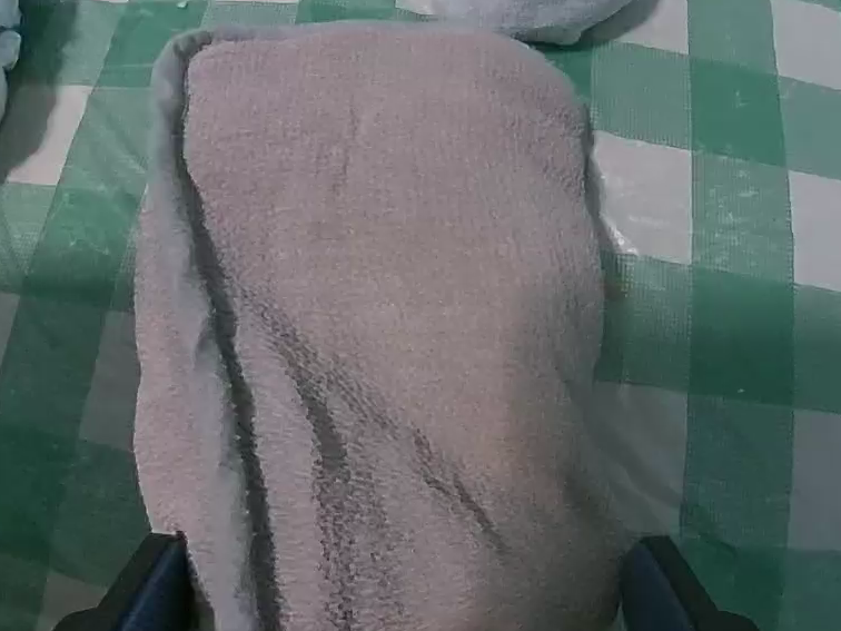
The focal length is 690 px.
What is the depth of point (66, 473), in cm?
15.7
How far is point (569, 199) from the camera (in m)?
0.140
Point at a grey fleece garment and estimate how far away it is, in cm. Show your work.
Location: (367, 259)
Endpoints: (145, 499), (599, 491)
Size in the image = √((599 − 145)² + (499 − 491)²) = 454 px
Physical size ≈ 8.1 cm
Depth = focal length × physical size / size in the image = 690 × 8.1 / 454 = 12.3 cm
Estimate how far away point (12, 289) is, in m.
0.171
